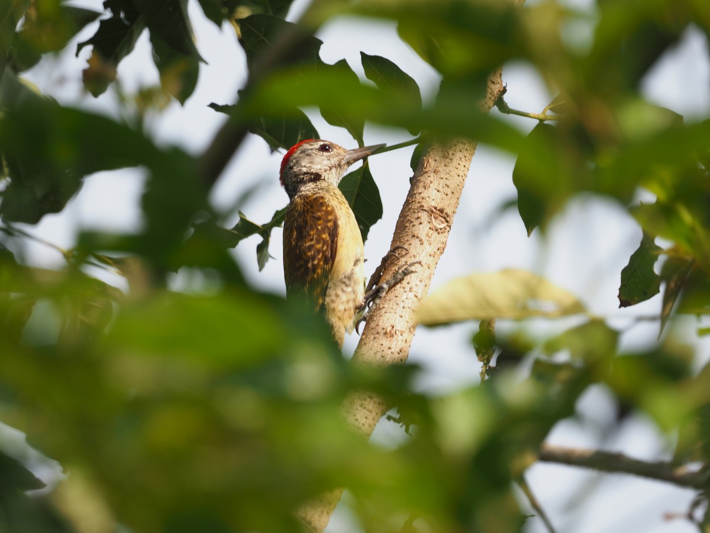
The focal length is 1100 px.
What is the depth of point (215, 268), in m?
0.223
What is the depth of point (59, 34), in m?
0.289
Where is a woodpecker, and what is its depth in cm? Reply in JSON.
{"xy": [323, 232], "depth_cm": 64.9}
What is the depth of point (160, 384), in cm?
21.8
